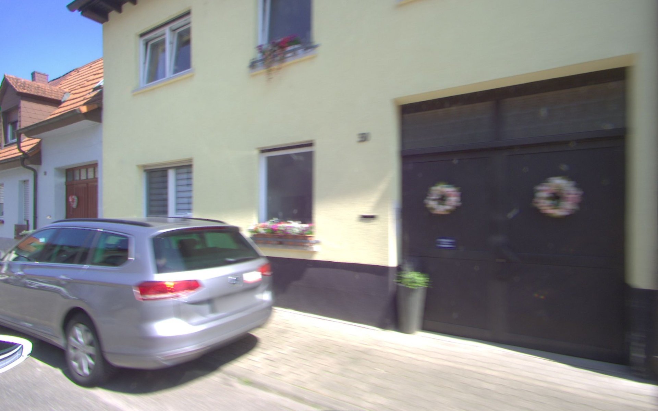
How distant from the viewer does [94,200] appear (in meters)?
9.30

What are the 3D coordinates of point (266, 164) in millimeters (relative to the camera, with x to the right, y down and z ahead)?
(-1100, -789, 5871)

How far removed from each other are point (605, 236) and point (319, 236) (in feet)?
11.2

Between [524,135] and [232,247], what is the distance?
354cm

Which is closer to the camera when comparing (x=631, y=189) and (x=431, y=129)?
(x=631, y=189)

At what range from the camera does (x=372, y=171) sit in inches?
182

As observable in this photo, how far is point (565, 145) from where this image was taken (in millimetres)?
3688

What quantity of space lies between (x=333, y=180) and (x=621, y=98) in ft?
11.5

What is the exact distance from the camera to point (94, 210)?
931 centimetres

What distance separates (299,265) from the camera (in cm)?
522

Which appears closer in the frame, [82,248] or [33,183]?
[82,248]

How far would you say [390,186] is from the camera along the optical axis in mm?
4479

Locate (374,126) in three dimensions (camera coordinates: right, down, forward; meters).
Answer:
(0.61, -1.13, 4.62)

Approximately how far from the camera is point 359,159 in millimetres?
4743

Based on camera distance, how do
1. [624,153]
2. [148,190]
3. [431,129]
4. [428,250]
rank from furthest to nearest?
[148,190]
[431,129]
[428,250]
[624,153]

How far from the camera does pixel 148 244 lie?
2.97m

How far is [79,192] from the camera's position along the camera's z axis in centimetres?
979

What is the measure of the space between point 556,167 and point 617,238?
0.91 meters

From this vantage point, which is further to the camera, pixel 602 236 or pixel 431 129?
pixel 431 129

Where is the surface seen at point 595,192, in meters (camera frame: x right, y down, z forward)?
(2.82, -0.20, 3.56)

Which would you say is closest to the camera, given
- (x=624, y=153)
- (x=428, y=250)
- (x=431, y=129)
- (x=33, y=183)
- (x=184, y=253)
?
(x=184, y=253)

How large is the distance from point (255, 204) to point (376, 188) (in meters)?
2.26

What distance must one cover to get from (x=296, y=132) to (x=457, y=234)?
279cm
